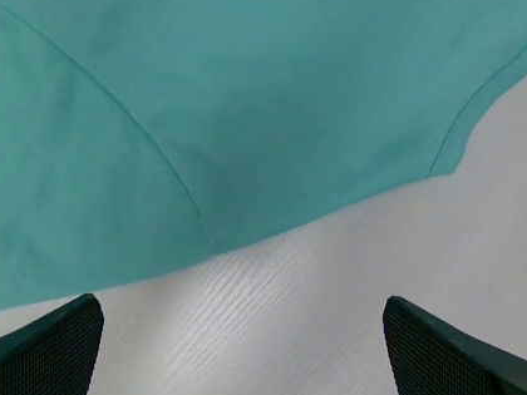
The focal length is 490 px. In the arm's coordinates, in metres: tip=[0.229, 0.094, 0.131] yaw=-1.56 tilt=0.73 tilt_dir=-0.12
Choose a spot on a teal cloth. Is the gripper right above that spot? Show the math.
Teal cloth: pixel (117, 112)
Where the gripper would land: (219, 244)
Gap right in the picture: about -0.050 m
Gap up in the picture: about 0.068 m
Picture right, in the arm's axes = (cos(yaw), sin(yaw)) = (cos(-1.56), sin(-1.56)) = (0.011, -1.000)
Picture up, in the arm's axes = (-sin(yaw), cos(yaw)) = (1.000, 0.011)
Move = gap right * picture right + gap up * picture up = -0.050 * (0.011, -1.000) + 0.068 * (1.000, 0.011) = (0.067, 0.051) m
Goal = tip + move = (0.229, 0.094) + (0.067, 0.051) = (0.296, 0.145) m
Distance to move = sqrt(0.067^2 + 0.051^2) = 0.084 m
Lined up (within 0.02 m)? 0.084 >= 0.02, so no
